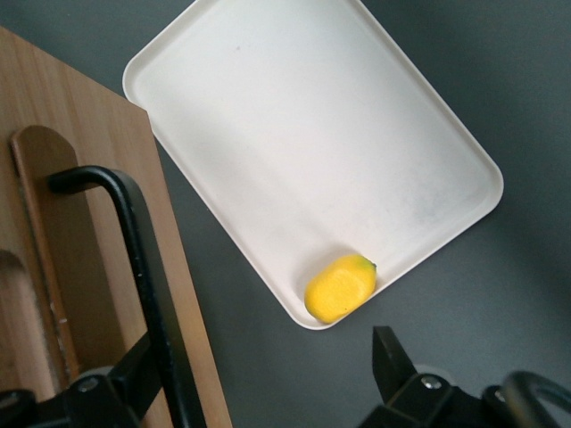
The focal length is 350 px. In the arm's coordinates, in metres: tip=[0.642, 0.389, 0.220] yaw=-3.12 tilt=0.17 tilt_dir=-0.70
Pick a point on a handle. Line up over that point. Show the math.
Handle: pixel (135, 250)
Spot straight below the gripper: (309, 258)
Gap right in the picture ≈ -0.040 m
Gap up in the picture ≈ 0.042 m
Picture right, in the arm's axes = (cos(yaw), sin(yaw)) = (cos(-3.12), sin(-3.12)) = (-1.000, -0.022)
Picture up, in the arm's axes = (-sin(yaw), cos(yaw)) = (0.022, -1.000)
Move = gap right * picture right + gap up * picture up = -0.040 * (-1.000, -0.022) + 0.042 * (0.022, -1.000) = (0.041, -0.041) m
New position = tip + move = (0.642, 0.389) + (0.041, -0.041) = (0.683, 0.348) m
Length of the move = sqrt(0.041^2 + (-0.041)^2) = 0.058 m
Lined up before moving (within 0.02 m)? 0.058 >= 0.02, so no
